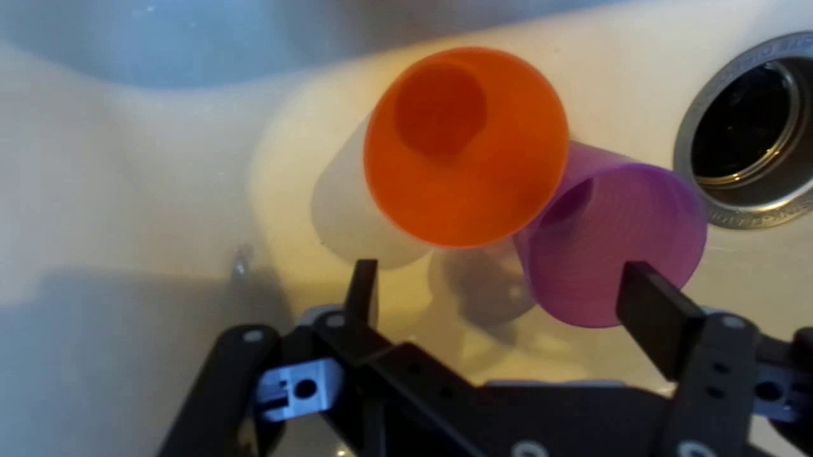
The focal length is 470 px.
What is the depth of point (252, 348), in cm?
10.4
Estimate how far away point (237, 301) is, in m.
0.28
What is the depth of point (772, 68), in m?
0.23
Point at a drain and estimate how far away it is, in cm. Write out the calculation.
Location: (749, 129)
Endpoints: (743, 52), (743, 229)
Apparent span = 229 − 52 = 177 px
Actual span ≈ 9.4 cm
Distance = focal length × actual span ÷ apparent span = 470 × 9.4 ÷ 177 = 25.0 cm
